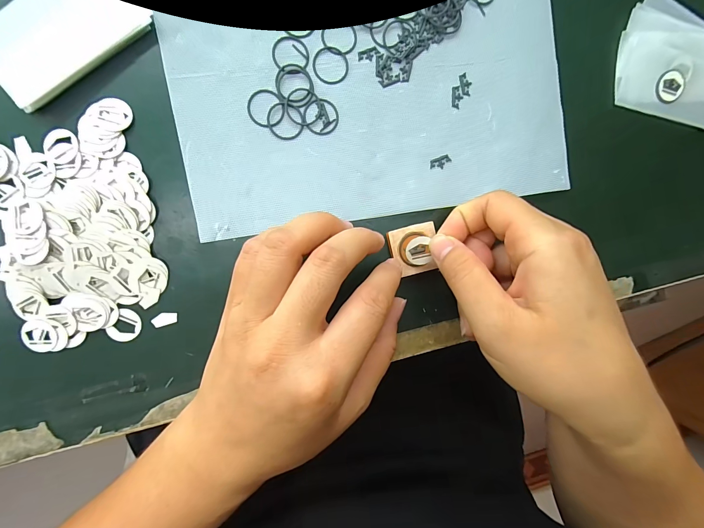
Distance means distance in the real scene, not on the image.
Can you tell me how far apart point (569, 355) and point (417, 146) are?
0.138 m

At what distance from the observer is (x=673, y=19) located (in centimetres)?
21.5

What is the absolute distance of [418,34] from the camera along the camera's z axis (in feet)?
0.640

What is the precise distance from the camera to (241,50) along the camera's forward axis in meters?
0.181

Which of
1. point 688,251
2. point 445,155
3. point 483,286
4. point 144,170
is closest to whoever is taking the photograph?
point 483,286

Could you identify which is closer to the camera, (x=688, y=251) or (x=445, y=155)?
(x=445, y=155)

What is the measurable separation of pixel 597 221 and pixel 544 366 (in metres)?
0.180

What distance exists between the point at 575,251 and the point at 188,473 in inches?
8.07

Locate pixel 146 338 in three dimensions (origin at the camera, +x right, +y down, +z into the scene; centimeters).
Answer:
(-11.7, 4.2, 18.5)

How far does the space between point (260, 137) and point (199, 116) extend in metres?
0.034

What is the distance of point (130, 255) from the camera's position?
0.175m

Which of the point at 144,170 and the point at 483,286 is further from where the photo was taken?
the point at 144,170

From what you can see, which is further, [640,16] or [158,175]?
[640,16]

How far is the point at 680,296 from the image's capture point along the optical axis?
1.083m

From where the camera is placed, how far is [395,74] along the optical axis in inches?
7.69

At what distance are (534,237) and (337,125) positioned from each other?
12.3 cm

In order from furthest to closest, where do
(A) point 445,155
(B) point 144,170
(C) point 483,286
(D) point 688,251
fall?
1. (D) point 688,251
2. (A) point 445,155
3. (B) point 144,170
4. (C) point 483,286

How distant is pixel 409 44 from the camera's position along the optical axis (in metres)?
0.193

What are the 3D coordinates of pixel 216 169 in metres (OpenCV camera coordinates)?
(-0.077, -0.054, 0.184)

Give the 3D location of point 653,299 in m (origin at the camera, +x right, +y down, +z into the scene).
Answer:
(1.037, 0.123, 1.120)

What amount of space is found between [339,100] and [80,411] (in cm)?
22.9

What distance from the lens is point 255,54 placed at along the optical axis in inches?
7.18

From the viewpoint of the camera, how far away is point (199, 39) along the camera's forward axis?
17.7 centimetres
